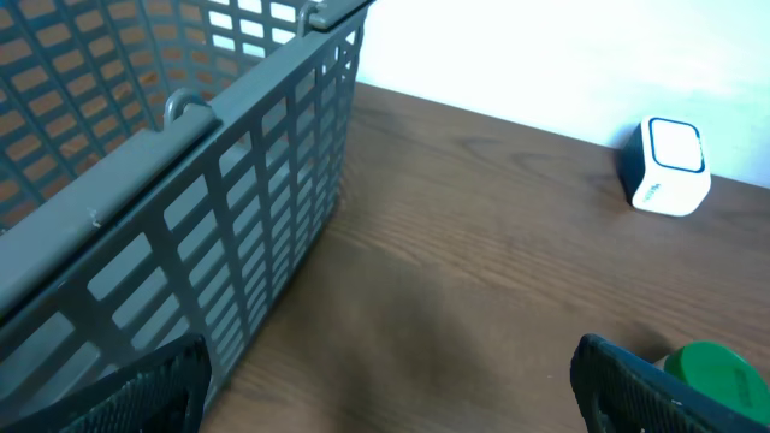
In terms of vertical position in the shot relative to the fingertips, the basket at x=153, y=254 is further up.
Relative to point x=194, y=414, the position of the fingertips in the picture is higher.
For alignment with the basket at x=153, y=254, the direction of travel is left.
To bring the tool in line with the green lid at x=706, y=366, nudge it right.
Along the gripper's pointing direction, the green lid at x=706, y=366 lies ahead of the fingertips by 152 mm.
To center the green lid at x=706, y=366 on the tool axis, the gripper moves 252 mm to the right and 168 mm down.
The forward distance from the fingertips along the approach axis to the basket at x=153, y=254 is 58 mm.
